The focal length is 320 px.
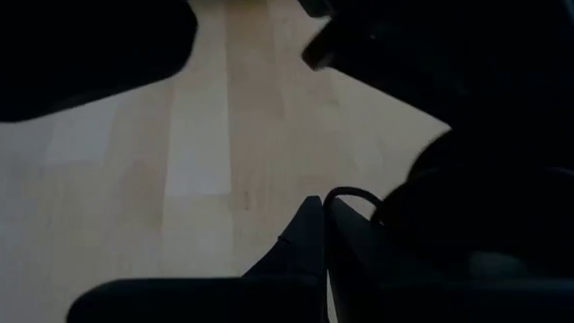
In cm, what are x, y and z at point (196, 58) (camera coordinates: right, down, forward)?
(-8.1, -9.1, 28.5)

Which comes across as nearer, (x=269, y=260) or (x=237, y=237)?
(x=269, y=260)

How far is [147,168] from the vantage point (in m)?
0.223

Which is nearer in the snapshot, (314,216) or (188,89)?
(314,216)

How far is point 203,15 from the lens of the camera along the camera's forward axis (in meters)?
0.319

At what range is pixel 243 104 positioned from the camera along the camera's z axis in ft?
0.838

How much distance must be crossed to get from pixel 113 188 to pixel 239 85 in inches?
4.85

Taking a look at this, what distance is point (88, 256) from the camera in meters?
0.190

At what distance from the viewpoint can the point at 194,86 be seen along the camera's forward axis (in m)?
0.266

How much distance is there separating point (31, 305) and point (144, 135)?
4.74 inches

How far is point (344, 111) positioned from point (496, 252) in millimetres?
193

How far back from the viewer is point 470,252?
0.232 ft

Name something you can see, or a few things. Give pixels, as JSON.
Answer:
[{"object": "thin black strand", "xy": [355, 192]}]

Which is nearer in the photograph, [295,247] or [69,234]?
[295,247]

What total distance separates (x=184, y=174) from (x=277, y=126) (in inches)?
2.97

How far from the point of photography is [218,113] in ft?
0.823

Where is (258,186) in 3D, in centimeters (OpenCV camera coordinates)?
(-1.9, 1.6, 21.6)

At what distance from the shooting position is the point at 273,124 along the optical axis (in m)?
0.244
